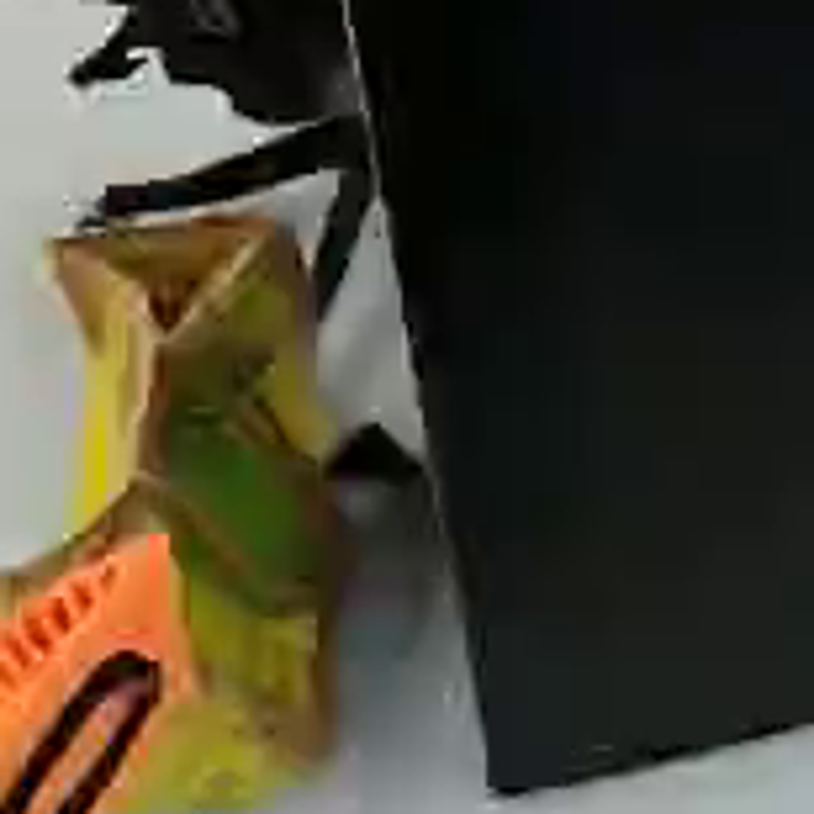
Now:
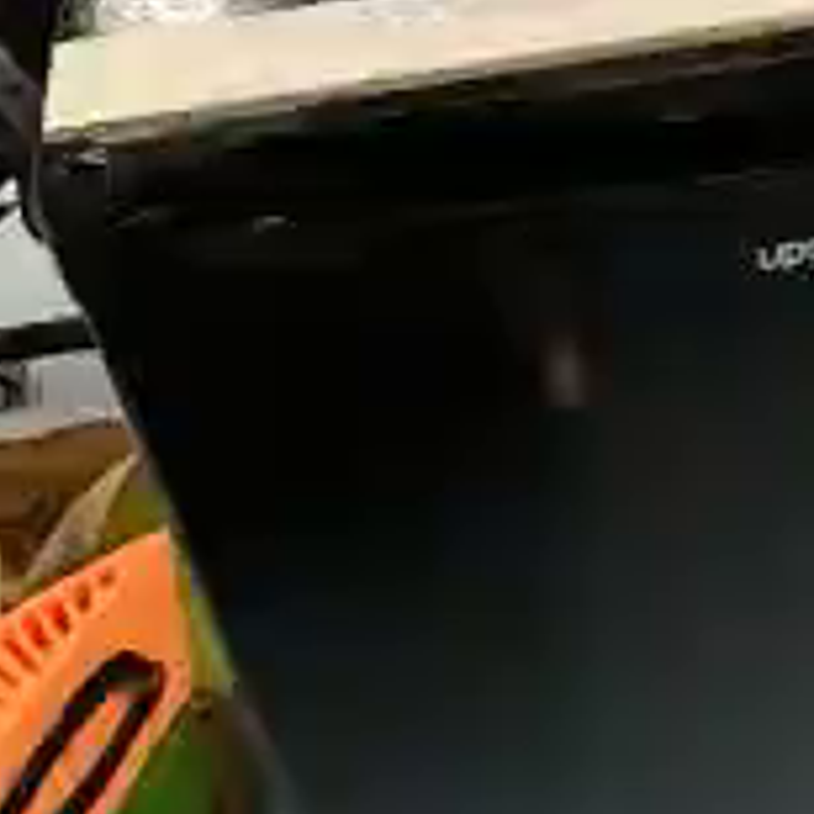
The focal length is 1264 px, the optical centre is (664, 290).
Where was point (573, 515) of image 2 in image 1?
[638, 139]
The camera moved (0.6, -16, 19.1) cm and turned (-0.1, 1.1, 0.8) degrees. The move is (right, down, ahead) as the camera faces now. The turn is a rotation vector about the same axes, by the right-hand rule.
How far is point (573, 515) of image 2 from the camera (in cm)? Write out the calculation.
In image 1: (638, 139)
Lens distortion: small
With the camera's turn undone = (638, 139) rotated by (0.1, -1.1, -0.8) degrees = (612, 137)
Shift in y = 137 - 515 = -378 px
Pixels from centre = 137 - 290 = -153 px
Depth = (focal length · move down - pixels from centre · move ahead) / shift = (1264 · (-16) - (-153) · 19.1) / (-378) = (-20224 - (-2922.3)) / (-378) = -17301.7 / (-378) = 45.8 cm
